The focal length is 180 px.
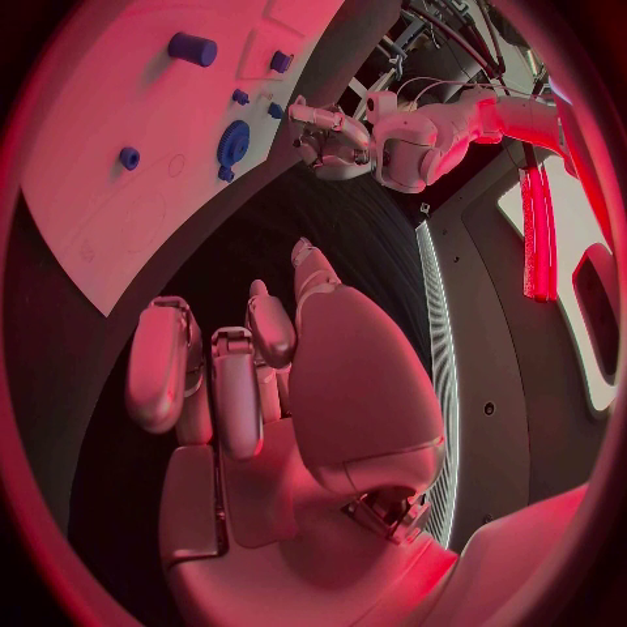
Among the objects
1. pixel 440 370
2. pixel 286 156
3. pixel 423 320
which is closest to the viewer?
pixel 286 156

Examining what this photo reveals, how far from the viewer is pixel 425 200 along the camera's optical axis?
245.1 cm

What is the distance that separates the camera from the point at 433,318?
5.121ft

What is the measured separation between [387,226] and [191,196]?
1.995m

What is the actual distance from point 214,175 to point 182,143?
0.332ft

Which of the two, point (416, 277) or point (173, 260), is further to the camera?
point (416, 277)

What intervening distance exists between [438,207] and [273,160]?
3.302 metres

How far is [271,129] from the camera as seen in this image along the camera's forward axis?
0.275 m

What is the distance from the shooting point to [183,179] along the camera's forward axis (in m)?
0.161

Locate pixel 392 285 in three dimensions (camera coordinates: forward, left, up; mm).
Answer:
(1308, -672, 176)

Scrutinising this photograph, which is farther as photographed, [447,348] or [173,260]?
[447,348]

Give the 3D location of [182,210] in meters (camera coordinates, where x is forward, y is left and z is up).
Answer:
(0.197, 0.180, 0.116)

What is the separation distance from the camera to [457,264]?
5.104ft

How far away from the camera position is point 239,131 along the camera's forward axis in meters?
0.182

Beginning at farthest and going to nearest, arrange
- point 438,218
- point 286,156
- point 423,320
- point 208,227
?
1. point 438,218
2. point 423,320
3. point 286,156
4. point 208,227

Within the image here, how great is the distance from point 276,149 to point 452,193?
328.5 cm

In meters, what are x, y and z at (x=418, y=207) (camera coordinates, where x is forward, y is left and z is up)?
(2.499, -1.912, 1.472)

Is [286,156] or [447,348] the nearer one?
[286,156]

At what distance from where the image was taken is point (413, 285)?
1.620 m

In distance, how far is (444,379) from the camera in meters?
1.102

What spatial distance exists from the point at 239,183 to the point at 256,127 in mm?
118

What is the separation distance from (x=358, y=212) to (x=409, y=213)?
1835 millimetres

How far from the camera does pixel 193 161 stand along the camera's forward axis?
0.519ft
